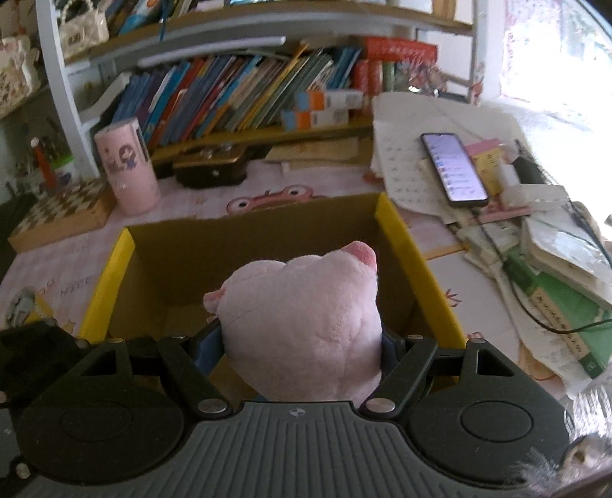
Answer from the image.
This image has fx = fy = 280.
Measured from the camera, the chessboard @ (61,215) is 42.1 centimetres away.
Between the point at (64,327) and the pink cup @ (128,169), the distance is 27.6 centimetres.
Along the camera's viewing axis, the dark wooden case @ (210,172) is 48.7 centimetres out.
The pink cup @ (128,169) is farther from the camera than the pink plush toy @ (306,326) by 31.4 centimetres.
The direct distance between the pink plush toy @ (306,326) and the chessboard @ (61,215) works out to 57.8 centimetres.
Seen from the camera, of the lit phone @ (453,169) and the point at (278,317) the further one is the lit phone @ (453,169).
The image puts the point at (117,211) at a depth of 48.7 centimetres.
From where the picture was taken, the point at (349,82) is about 58.9 centimetres away.
